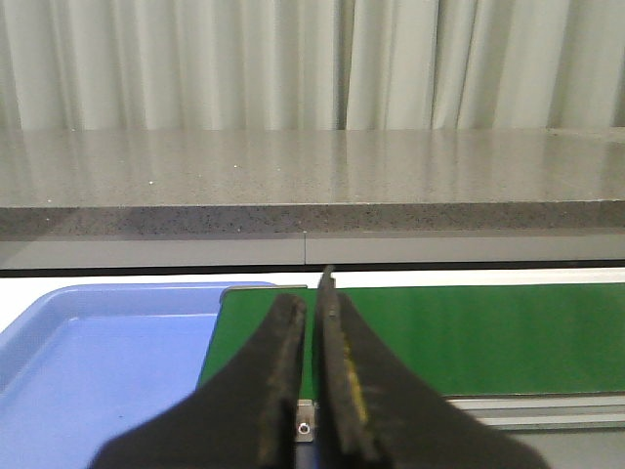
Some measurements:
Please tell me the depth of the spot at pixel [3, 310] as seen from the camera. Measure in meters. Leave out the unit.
0.538
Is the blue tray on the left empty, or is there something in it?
It looks empty
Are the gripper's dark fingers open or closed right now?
Closed or nearly closed
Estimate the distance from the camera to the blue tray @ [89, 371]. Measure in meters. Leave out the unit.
0.433
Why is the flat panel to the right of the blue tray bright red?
That panel is actually dark green, not red.
